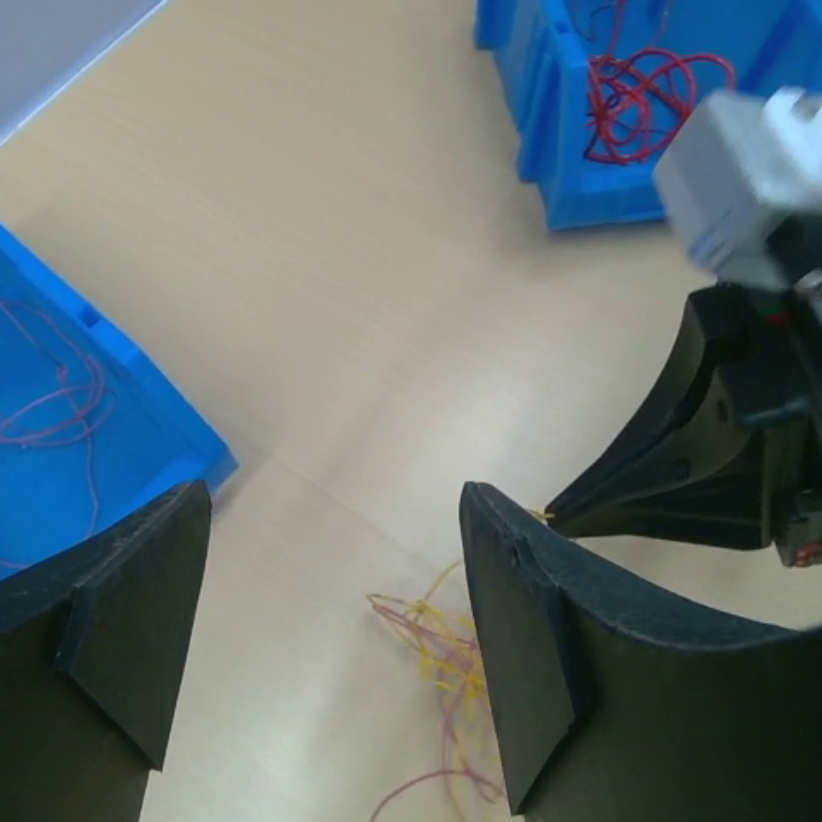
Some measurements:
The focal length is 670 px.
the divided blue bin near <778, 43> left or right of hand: right
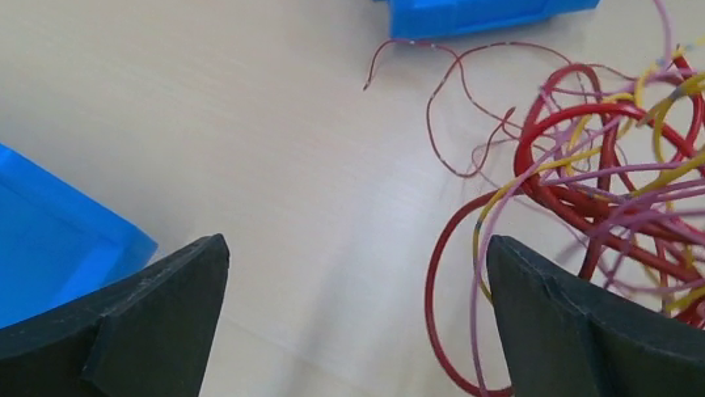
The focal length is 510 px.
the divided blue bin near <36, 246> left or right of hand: left
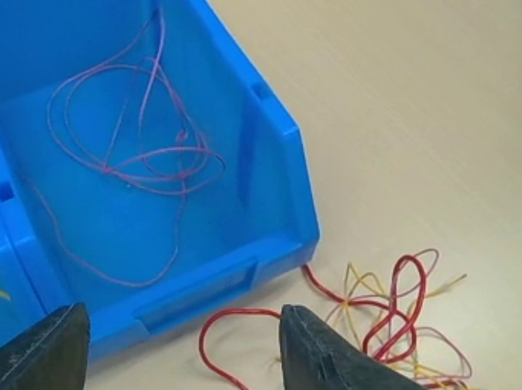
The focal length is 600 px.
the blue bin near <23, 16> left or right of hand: left
